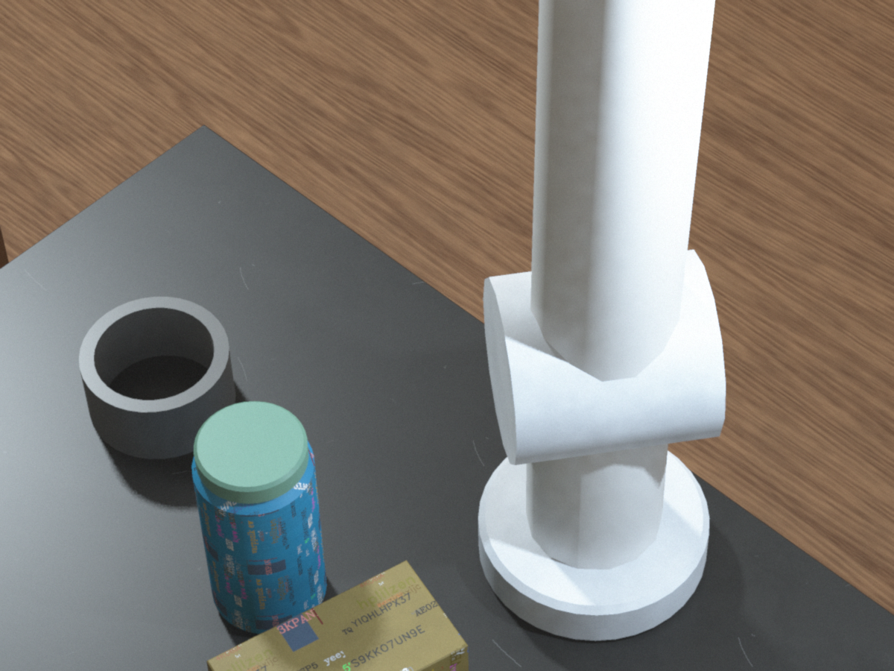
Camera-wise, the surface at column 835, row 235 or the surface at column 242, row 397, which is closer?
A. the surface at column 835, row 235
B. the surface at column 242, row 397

B. the surface at column 242, row 397

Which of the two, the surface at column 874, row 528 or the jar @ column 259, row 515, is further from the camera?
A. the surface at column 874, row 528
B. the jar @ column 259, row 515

A. the surface at column 874, row 528

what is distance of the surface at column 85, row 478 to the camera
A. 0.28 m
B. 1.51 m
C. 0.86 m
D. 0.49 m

B. 1.51 m

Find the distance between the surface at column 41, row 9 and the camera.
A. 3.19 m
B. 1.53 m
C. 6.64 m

A. 3.19 m

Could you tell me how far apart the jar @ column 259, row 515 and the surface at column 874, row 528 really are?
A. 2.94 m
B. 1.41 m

B. 1.41 m

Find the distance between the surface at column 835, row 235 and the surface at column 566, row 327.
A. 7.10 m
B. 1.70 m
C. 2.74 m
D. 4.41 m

B. 1.70 m

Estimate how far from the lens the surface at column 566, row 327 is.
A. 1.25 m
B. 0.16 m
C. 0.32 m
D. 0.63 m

A. 1.25 m

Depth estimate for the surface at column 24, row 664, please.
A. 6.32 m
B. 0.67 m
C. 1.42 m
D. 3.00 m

C. 1.42 m

